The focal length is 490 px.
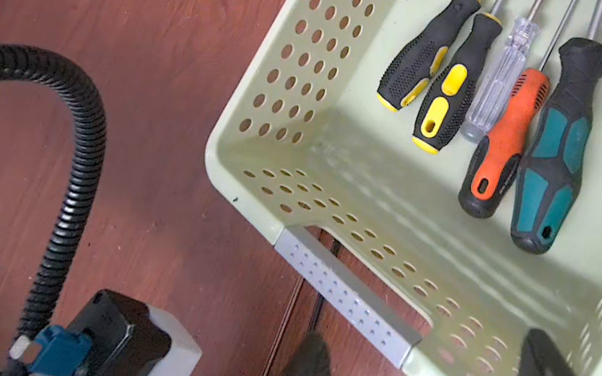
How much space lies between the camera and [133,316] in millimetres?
248

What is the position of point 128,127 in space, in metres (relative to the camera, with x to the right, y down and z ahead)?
(-0.132, -0.051, 0.444)

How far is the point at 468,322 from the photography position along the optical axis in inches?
9.76

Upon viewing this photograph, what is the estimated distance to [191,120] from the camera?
1.338ft

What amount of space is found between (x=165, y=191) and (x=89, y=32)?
170mm

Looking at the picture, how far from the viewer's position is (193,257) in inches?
15.67

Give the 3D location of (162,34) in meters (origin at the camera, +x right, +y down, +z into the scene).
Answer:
(-0.110, -0.121, 0.432)

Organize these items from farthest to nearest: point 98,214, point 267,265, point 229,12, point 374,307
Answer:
point 98,214 → point 229,12 → point 267,265 → point 374,307

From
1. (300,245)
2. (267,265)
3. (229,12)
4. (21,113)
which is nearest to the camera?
(300,245)

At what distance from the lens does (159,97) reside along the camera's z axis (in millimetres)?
427

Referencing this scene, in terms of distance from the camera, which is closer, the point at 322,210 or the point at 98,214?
the point at 322,210

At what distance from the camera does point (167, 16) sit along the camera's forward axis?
43.1 cm

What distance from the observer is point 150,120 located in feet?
1.42

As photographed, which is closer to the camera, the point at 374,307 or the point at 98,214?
the point at 374,307

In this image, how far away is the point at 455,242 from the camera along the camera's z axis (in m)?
0.28

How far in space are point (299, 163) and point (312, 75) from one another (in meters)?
0.06

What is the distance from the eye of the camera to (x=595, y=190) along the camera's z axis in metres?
0.24

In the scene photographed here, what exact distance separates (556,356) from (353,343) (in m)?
0.25

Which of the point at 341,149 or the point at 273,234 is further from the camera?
the point at 341,149

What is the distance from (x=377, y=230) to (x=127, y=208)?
0.22 m

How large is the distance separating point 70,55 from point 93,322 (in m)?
0.32

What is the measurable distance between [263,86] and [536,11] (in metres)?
0.16

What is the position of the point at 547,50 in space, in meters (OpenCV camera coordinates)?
(0.141, -0.073, 0.251)
